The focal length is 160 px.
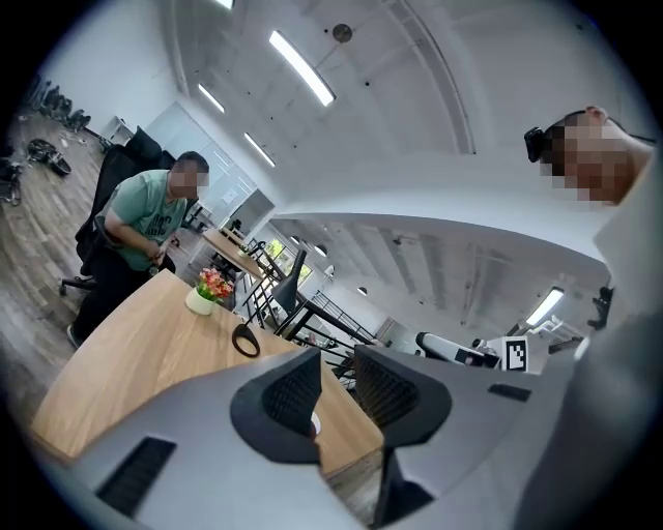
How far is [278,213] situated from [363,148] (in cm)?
346.7

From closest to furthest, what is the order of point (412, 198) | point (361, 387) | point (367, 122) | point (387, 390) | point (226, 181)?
1. point (387, 390)
2. point (361, 387)
3. point (412, 198)
4. point (367, 122)
5. point (226, 181)

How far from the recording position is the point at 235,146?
12.059 ft

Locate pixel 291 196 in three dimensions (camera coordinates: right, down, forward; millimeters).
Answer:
(-1547, -2631, 5401)

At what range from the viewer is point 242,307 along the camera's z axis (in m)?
2.240

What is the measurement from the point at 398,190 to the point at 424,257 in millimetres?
2745

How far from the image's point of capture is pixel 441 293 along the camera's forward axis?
4.374 metres

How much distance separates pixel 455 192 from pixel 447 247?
87.42 inches

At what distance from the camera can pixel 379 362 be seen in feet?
0.266

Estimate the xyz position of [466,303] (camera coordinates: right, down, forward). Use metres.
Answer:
(3.727, 1.034, 3.543)

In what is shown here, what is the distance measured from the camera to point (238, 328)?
66.1cm

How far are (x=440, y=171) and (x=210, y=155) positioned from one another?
18.690ft

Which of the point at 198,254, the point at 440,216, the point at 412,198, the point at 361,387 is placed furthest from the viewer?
the point at 198,254

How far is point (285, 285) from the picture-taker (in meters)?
0.659

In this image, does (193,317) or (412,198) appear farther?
(412,198)

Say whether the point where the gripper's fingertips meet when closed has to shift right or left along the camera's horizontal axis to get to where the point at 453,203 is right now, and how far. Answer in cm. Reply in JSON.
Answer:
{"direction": "right", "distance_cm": 98.5}

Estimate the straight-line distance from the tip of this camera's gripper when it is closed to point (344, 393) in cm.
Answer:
102.2

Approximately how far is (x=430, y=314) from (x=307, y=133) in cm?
717.8

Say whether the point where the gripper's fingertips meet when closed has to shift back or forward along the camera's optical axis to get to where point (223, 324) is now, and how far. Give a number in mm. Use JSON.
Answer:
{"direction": "forward", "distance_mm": 506}

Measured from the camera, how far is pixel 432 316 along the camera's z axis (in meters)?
5.381

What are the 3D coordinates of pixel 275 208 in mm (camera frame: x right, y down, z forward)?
(-2122, -2130, 5303)

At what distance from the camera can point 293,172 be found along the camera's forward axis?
16.172 feet

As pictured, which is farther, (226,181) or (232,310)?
(226,181)

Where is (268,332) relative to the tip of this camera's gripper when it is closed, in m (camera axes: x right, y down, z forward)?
(-0.414, 0.362, 0.792)

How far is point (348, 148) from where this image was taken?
277.4 centimetres

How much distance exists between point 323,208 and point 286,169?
3559 millimetres
